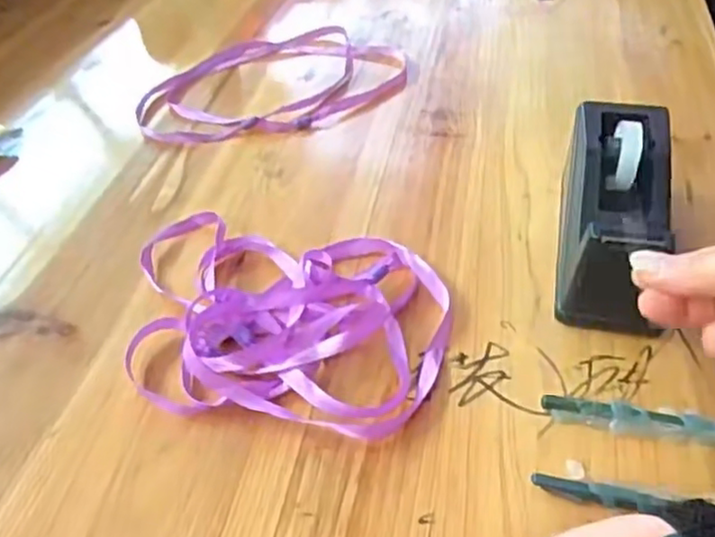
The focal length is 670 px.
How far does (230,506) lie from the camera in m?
0.329

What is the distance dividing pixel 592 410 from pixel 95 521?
25.4 centimetres

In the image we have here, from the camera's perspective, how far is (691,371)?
368mm

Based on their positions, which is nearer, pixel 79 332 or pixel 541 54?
pixel 79 332

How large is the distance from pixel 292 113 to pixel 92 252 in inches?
8.58

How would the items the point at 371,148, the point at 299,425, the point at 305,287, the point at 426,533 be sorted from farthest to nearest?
the point at 371,148 → the point at 305,287 → the point at 299,425 → the point at 426,533

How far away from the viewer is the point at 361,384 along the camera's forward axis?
1.237 ft

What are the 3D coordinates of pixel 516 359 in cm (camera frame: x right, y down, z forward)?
(9.0, 5.1, 38.3)

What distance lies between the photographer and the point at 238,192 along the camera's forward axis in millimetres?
518

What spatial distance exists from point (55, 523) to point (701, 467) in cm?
31.7

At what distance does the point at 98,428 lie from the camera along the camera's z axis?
366 mm

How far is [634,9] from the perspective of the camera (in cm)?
71.8

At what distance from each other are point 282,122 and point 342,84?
0.082m

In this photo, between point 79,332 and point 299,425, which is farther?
point 79,332

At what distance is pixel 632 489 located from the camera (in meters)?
0.312

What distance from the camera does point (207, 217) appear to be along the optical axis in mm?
475

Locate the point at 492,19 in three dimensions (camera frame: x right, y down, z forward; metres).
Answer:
(0.144, -0.267, 0.724)

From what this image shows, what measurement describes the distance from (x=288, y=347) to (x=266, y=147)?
238 millimetres

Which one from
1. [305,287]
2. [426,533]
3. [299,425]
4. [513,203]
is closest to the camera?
[426,533]

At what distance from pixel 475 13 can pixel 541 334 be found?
466 millimetres

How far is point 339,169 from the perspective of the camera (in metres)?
0.535

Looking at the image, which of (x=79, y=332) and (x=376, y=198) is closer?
(x=79, y=332)

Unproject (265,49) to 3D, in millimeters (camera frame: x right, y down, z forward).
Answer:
(-94, -223, 685)
